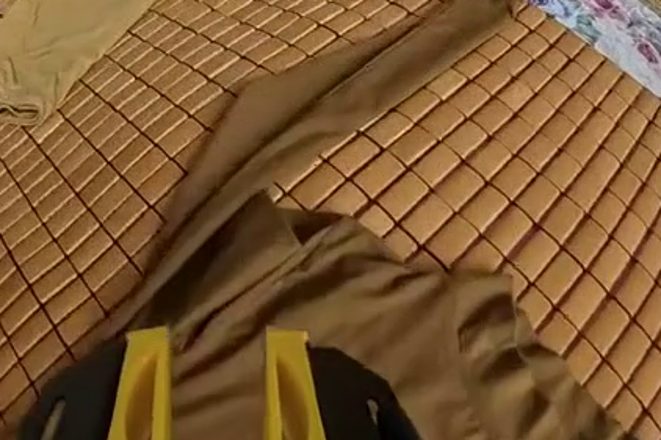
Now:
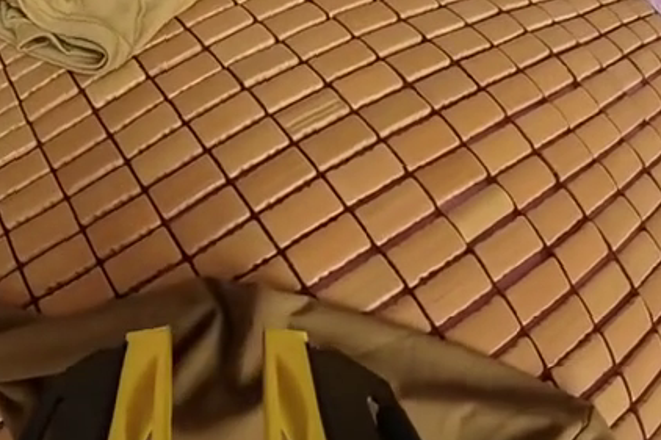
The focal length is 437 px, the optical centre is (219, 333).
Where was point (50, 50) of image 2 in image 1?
[9, 116]
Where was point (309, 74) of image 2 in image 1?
[153, 93]
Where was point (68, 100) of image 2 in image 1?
[22, 144]
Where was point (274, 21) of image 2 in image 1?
[136, 67]
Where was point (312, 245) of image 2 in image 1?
[153, 184]
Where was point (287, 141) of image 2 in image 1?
[139, 134]
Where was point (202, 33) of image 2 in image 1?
[95, 86]
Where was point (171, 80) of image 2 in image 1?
[78, 118]
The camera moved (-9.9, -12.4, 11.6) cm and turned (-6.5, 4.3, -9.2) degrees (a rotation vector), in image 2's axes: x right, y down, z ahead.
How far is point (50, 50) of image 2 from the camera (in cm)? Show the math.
Same point in image 1: (9, 116)
Lens distortion: too large to triangulate
Depth by eye ≈ 24.6 cm
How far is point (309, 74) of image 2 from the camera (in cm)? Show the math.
Same point in image 1: (153, 93)
Lens distortion: too large to triangulate
Depth by eye ≈ 22.0 cm
